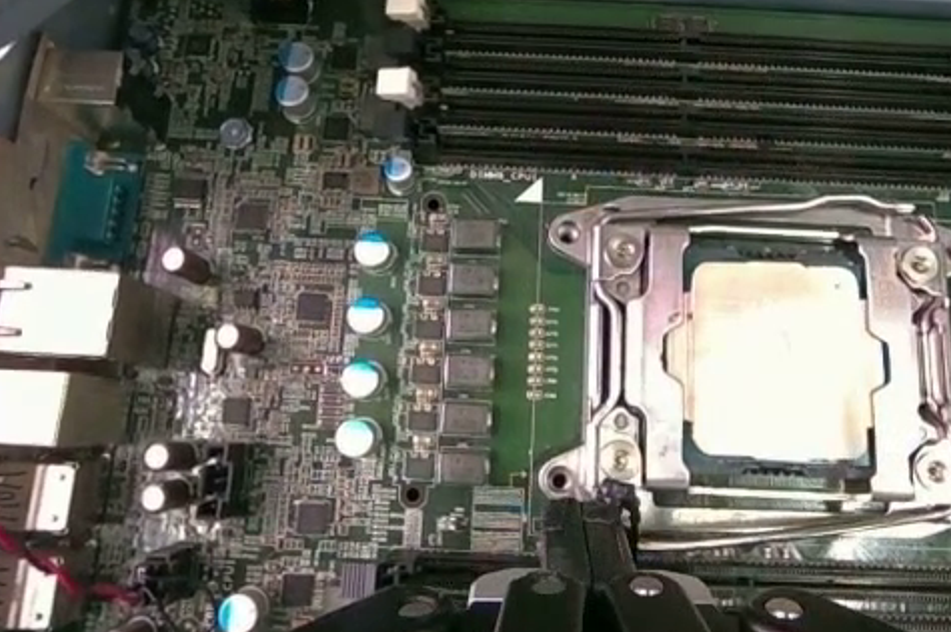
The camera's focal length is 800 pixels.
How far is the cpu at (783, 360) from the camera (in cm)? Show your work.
Real size ≈ 4.9 cm
Opposite edges: (667, 350), (883, 370)
Size in pixels = sqrt((883 - 667)^2 + (370 - 350)^2) = 217 px
Depth = focal length * real size / size in pixels = 800 * 4.9 / 217 = 18.1 cm
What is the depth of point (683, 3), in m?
0.210
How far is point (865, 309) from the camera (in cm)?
18.2
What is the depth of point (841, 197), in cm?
19.0
